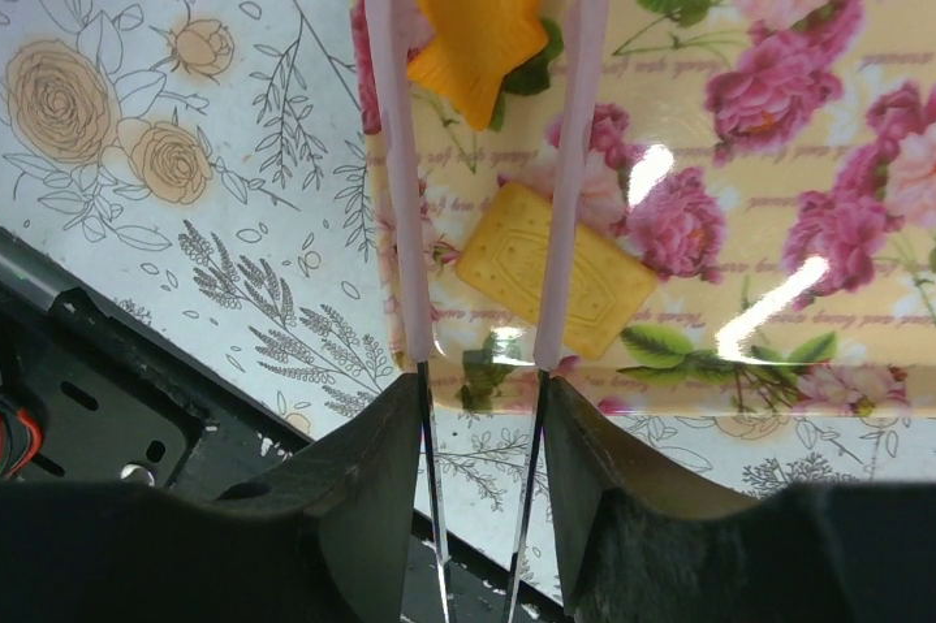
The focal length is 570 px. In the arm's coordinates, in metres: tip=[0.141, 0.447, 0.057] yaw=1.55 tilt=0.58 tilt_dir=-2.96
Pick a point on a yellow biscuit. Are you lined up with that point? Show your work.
Yellow biscuit: pixel (501, 263)
Spot straight below the gripper: (500, 331)
Offset right in the image ≈ 0.000 m
Offset up in the image ≈ 0.026 m
Image right, in the arm's axes = (cos(yaw), sin(yaw)) = (cos(1.55), sin(1.55)) = (0.021, 1.000)
Image up, in the arm's axes = (-sin(yaw), cos(yaw)) = (-1.000, 0.021)
Move = offset right * image right + offset up * image up = 0.000 * (0.021, 1.000) + 0.026 * (-1.000, 0.021) = (-0.026, 0.001) m
Target = tip + move = (0.141, 0.447) + (-0.026, 0.001) = (0.115, 0.448) m
Distance to move = sqrt((-0.026)^2 + 0.001^2) = 0.026 m
Lined up (within 0.02 m)? 0.026 >= 0.02, so no
